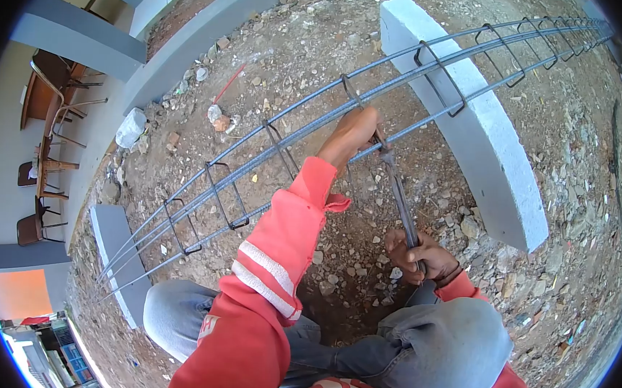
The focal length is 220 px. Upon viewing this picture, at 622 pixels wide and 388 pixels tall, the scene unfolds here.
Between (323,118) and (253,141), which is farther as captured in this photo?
(253,141)

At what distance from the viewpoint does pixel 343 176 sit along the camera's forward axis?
0.57 meters

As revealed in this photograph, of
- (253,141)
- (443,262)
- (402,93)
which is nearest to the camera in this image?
(443,262)

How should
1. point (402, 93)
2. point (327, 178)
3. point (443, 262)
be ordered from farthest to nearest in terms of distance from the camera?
point (402, 93) > point (443, 262) > point (327, 178)

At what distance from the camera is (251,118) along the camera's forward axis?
2.162 ft

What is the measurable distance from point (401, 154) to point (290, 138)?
0.31 metres

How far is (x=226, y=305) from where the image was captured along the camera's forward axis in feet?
0.74

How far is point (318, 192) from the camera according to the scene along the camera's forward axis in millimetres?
297

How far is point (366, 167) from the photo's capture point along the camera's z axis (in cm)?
55.7

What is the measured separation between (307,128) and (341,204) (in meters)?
0.14

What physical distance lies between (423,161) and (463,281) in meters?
0.31

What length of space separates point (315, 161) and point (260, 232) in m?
0.12

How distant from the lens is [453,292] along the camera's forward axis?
316 millimetres

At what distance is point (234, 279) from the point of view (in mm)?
243

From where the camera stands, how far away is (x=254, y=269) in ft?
0.80

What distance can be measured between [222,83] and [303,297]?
783 mm

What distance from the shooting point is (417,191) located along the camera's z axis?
513 mm

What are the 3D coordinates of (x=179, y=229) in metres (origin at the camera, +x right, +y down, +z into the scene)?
(-0.505, 0.136, 0.740)

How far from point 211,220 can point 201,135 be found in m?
0.31

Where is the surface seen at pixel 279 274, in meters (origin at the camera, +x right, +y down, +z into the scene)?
(-0.037, 0.096, 0.253)

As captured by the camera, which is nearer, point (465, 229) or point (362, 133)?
point (362, 133)

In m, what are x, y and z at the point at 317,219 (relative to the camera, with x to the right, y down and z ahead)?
(0.009, 0.034, 0.295)

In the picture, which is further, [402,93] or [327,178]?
[402,93]
